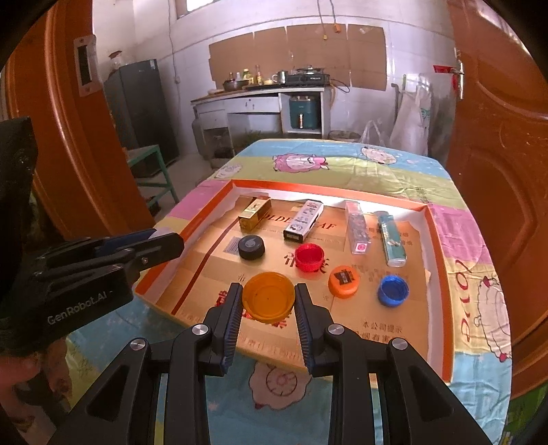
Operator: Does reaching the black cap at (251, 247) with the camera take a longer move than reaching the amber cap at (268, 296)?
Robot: yes
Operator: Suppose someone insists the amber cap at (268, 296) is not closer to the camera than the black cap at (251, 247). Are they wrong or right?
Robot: wrong
